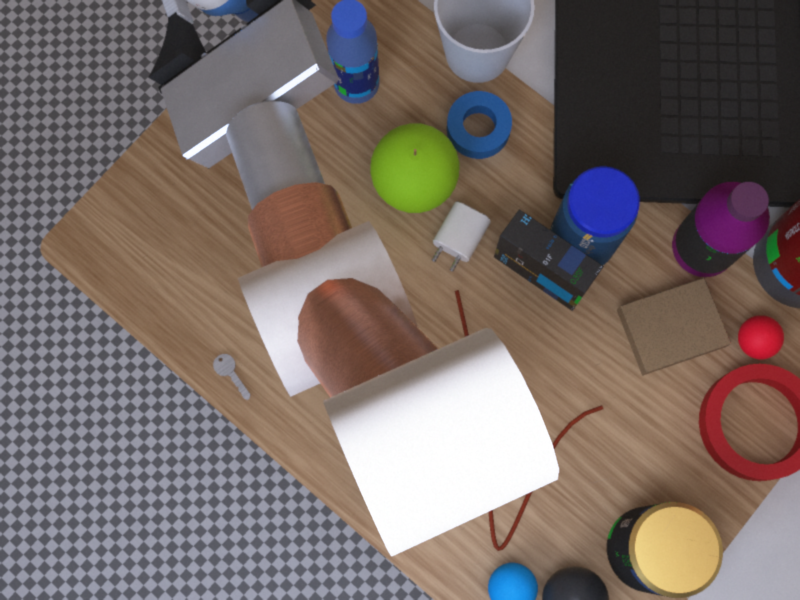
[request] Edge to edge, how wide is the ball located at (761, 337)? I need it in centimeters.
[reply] I'd put it at 3.8 centimetres.
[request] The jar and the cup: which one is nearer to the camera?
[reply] The jar is closest.
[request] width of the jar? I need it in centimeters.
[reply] 6.0 centimetres or so.
